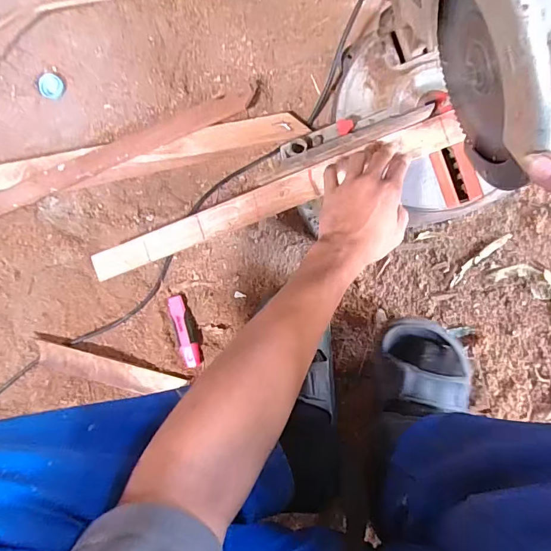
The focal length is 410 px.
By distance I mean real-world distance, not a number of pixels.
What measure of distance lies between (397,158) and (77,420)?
0.40 metres

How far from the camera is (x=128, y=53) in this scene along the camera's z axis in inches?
23.17

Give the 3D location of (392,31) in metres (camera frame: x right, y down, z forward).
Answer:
(0.139, -0.291, 0.493)

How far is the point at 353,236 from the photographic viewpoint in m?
0.40

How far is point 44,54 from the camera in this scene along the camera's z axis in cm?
59.6

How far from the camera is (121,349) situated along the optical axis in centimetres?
62.0

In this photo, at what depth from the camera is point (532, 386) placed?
511 mm

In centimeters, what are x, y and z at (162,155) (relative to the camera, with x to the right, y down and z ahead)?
(-15.6, -16.6, 57.1)

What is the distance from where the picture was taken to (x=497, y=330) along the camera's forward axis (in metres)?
0.52

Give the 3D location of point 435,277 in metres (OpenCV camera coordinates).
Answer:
(0.208, 0.003, 0.540)

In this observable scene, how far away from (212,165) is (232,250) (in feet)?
0.40

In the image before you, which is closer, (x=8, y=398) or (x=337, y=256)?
(x=337, y=256)

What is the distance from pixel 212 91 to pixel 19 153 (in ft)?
1.01

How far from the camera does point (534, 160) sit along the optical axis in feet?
0.84

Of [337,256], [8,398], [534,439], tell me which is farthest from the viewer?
[8,398]

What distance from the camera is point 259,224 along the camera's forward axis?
1.889ft

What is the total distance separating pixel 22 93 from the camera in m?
0.61

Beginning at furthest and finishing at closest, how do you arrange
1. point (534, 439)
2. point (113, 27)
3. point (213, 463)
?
1. point (113, 27)
2. point (534, 439)
3. point (213, 463)

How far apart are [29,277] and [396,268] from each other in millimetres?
546

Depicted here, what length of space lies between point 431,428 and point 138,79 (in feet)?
1.93

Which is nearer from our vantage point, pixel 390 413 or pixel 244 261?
pixel 390 413

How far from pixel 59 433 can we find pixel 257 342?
0.481 ft

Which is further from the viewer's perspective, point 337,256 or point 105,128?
point 105,128
